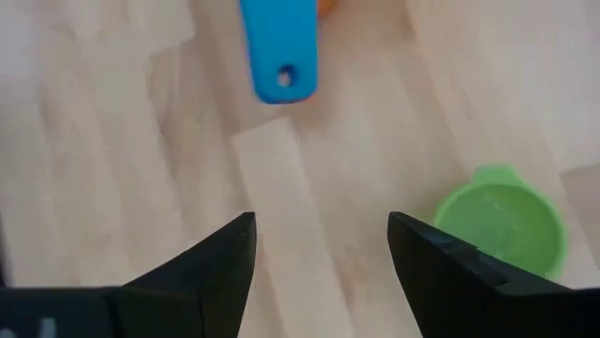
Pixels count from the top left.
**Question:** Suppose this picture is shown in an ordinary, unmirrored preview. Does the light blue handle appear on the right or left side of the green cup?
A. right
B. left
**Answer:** B. left

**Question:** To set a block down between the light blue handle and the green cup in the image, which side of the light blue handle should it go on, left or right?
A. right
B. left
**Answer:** A. right

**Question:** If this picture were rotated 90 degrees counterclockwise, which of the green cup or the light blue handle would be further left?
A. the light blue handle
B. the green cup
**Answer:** A. the light blue handle

